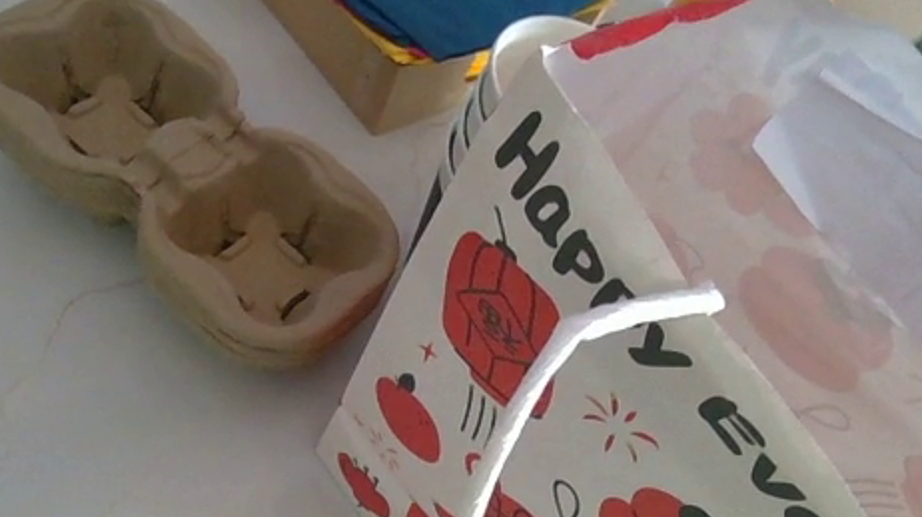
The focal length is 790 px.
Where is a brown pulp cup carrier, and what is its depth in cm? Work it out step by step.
Location: (94, 84)
Endpoints: (10, 11), (354, 323)
Size in the image = √((354 − 10)² + (323 − 11)²) = 464 px
True size ≈ 21.3 cm
Distance from the camera = focal length × true size / size in the image = 790 × 21.3 / 464 = 36.3 cm
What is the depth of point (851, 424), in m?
0.284
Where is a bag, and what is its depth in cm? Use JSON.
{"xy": [763, 460], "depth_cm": 16.2}
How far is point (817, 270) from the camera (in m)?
0.261
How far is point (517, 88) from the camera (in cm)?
17.4
